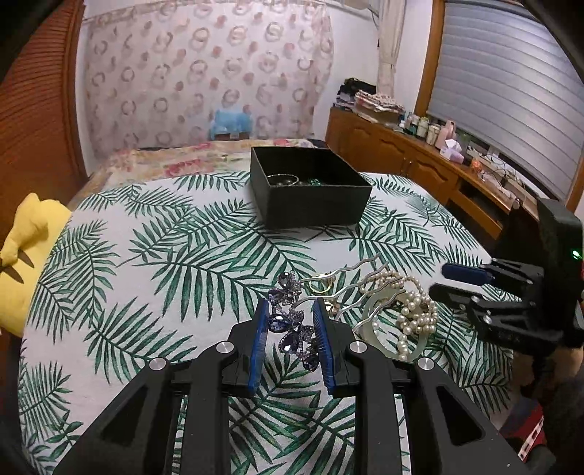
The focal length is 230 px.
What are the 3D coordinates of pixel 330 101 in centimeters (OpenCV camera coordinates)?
(39.0, -148.6, 190.2)

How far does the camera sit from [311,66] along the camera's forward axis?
155.8 cm

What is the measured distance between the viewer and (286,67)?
1.52m

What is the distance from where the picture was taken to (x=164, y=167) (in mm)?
985

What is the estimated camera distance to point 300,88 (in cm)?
169.6

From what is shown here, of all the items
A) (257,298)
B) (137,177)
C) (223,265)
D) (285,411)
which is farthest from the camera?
(137,177)

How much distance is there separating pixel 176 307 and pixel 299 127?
2183 mm

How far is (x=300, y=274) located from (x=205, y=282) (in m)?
0.09

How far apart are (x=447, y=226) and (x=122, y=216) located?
0.52 metres

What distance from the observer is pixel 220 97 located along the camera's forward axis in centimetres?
157.7

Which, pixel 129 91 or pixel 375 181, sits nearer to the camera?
pixel 375 181

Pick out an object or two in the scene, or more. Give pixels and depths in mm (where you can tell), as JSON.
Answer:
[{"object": "silver bangle", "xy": [281, 179]}, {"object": "black box", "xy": [310, 193], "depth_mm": 232}, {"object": "blue flower hair comb", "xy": [292, 330], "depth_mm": 125}]

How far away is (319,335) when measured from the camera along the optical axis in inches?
3.80

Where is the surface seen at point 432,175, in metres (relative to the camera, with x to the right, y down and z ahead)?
(0.847, -0.443, 1.110)

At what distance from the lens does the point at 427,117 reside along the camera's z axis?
142.9cm

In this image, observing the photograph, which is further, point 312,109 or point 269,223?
point 312,109

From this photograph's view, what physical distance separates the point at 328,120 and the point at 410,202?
2.08 m

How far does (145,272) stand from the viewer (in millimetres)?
186
